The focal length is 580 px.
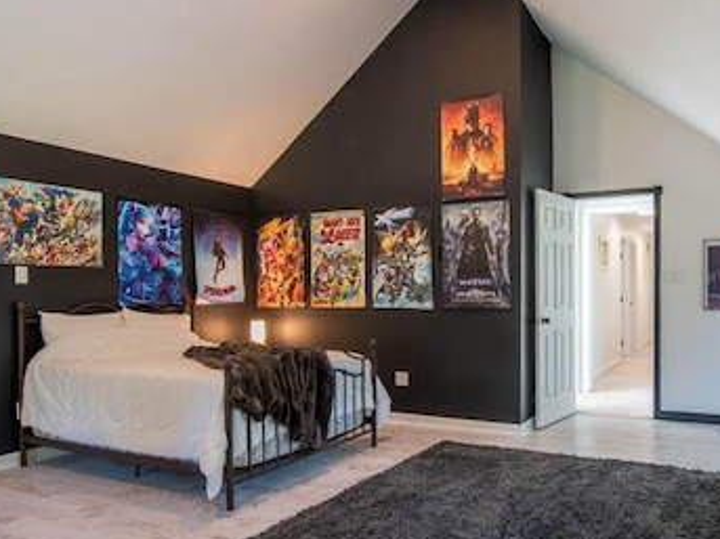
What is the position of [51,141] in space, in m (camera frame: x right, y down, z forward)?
(-2.21, -0.94, 4.96)

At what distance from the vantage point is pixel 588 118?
5.27 m

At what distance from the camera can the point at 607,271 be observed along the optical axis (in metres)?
7.75

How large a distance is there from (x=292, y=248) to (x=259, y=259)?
0.47m

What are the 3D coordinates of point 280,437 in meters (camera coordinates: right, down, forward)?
(-0.46, 1.05, 3.76)

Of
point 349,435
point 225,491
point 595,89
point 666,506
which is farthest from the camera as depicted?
point 595,89

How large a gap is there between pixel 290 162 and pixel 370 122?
3.27 ft

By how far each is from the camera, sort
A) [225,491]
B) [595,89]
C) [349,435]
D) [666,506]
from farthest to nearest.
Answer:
1. [595,89]
2. [349,435]
3. [225,491]
4. [666,506]

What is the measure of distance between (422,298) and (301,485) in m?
2.07

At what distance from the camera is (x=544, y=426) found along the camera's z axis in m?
4.84

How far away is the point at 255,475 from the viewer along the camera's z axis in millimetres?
3564

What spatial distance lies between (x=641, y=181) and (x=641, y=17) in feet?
7.14

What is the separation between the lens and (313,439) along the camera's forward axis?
12.7 ft

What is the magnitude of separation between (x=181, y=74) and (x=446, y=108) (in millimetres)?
2097

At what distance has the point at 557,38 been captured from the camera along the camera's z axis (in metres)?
5.15

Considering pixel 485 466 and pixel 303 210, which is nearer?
pixel 485 466

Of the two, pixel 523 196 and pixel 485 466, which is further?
pixel 523 196

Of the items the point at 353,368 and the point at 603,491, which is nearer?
the point at 603,491

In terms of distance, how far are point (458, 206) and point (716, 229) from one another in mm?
2279

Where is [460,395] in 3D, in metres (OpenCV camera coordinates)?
(0.90, 1.10, 4.98)

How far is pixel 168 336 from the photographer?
5.10 m

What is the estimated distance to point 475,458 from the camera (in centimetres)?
400

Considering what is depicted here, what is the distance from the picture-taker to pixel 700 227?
4697 mm
